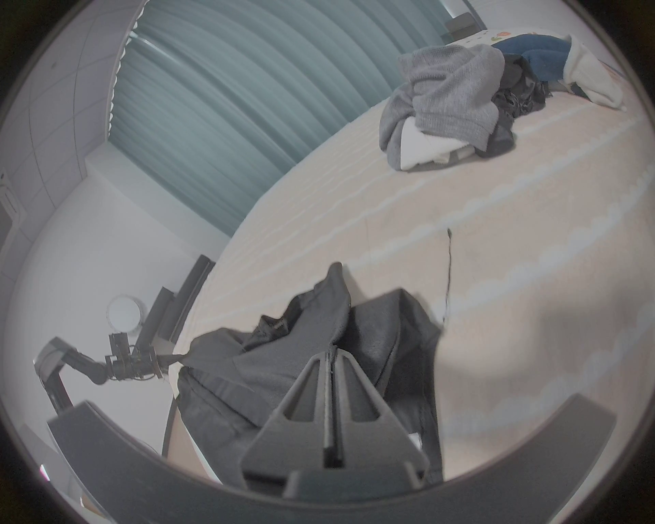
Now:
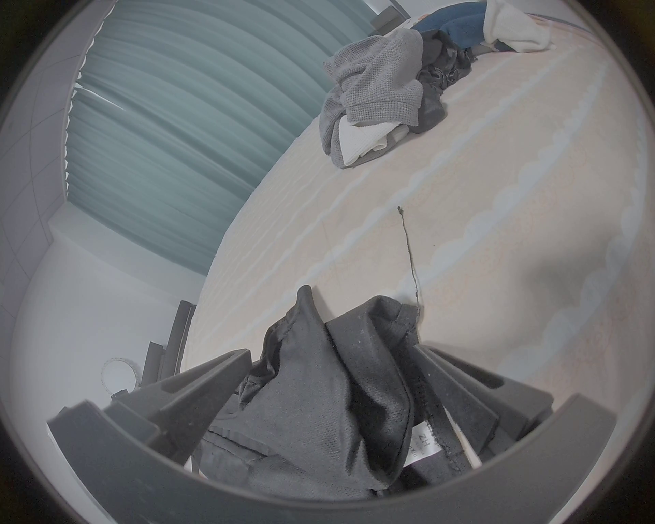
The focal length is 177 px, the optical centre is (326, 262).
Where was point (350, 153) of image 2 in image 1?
[409, 158]
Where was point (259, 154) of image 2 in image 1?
[308, 132]
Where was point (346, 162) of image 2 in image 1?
[403, 166]
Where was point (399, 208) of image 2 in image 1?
[449, 230]
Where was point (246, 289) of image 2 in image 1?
[272, 263]
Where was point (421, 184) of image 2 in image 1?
[476, 213]
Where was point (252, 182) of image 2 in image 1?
[296, 157]
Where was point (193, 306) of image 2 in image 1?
[212, 263]
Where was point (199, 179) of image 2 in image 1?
[243, 143]
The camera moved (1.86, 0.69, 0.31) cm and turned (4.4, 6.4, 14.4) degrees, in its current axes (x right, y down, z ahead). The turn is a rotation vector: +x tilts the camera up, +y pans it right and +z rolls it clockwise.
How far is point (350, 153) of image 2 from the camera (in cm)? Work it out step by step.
Match in image 1: (409, 158)
Lens distortion: too large to triangulate
Depth by eye ≈ 21.3 cm
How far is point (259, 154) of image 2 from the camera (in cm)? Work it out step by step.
Match in image 1: (308, 132)
Lens distortion: too large to triangulate
Depth by eye ≈ 122.6 cm
